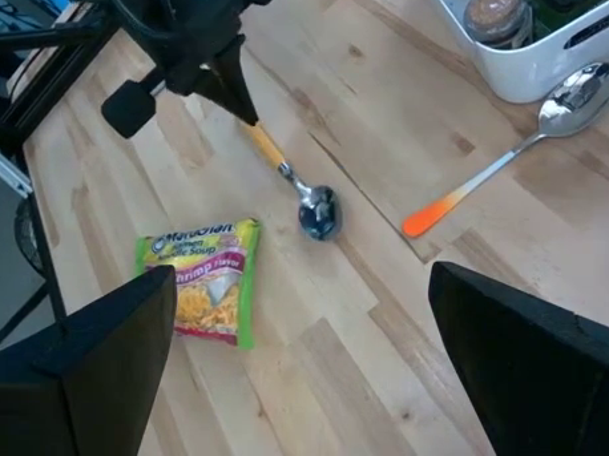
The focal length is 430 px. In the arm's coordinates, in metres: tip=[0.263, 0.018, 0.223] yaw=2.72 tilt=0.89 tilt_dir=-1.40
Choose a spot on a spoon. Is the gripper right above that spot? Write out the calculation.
Spoon: pixel (576, 103)
Spot straight below the gripper: (484, 338)
Gap right in the picture ≈ 0.081 m
Gap up in the picture ≈ 0.145 m
Picture right, in the arm's axes = (cos(yaw), sin(yaw)) = (cos(2.72), sin(2.72)) = (-0.912, 0.409)
Picture up, in the arm's axes = (-sin(yaw), cos(yaw)) = (-0.409, -0.912)
Move = gap right × picture right + gap up × picture up = 0.081 × (-0.912, 0.409) + 0.145 × (-0.409, -0.912) = (-0.133, -0.099) m
Target = tip + move = (0.263, 0.018) + (-0.133, -0.099) = (0.130, -0.081) m
Length of the move = √((-0.133)² + (-0.099)²) = 0.166 m
Lined up (within 0.02 m)? 0.166 ≥ 0.02, so no
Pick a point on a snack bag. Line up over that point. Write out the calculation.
Snack bag: pixel (210, 251)
Spot straight below the gripper: (484, 338)
Gap right in the picture ≈ -0.203 m
Gap up in the picture ≈ 0.078 m
Picture right, in the arm's axes = (cos(yaw), sin(yaw)) = (cos(2.72), sin(2.72)) = (-0.912, 0.409)
Picture up, in the arm's axes = (-sin(yaw), cos(yaw)) = (-0.409, -0.912)
Move = gap right × picture right + gap up × picture up = -0.203 × (-0.912, 0.409) + 0.078 × (-0.409, -0.912) = (0.153, -0.154) m
Target = tip + move = (0.263, 0.018) + (0.153, -0.154) = (0.416, -0.136) m
Length of the move = √(0.153² + (-0.154)²) = 0.217 m
Lined up before moving (within 0.02 m)? 0.217 ≥ 0.02, so no
